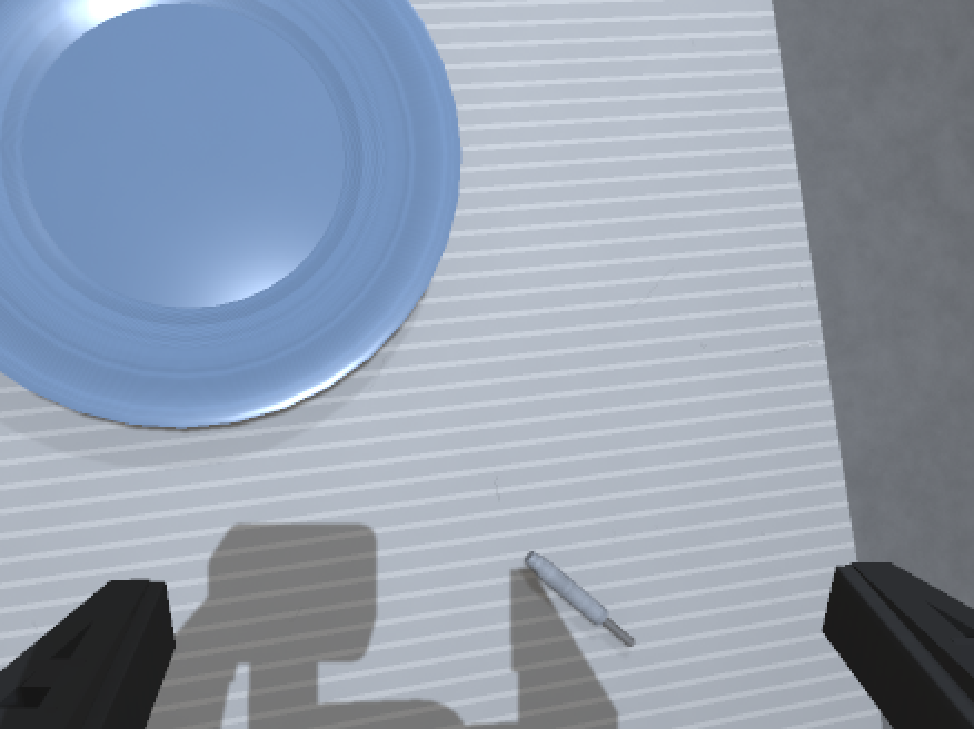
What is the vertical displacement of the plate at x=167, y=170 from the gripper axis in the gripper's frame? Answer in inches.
up 0.5 inches
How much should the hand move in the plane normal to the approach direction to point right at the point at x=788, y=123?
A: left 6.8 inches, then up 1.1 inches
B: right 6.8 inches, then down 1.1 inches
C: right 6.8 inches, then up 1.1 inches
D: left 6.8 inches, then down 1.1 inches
C
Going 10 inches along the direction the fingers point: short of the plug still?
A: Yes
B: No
B
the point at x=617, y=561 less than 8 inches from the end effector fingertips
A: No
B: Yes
A
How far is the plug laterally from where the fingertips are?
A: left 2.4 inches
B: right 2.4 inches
B
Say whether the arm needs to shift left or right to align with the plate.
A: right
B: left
B
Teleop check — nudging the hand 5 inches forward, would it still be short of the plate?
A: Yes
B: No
A
